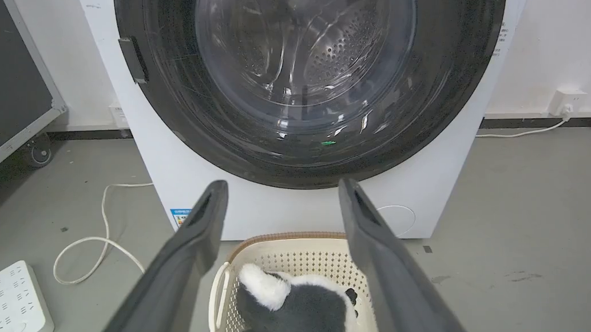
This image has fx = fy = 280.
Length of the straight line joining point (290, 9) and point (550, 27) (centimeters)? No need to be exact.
96
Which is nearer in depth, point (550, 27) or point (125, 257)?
point (125, 257)
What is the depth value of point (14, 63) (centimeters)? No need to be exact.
84
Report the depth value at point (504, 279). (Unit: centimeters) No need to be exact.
60
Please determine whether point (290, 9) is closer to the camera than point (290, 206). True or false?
True.
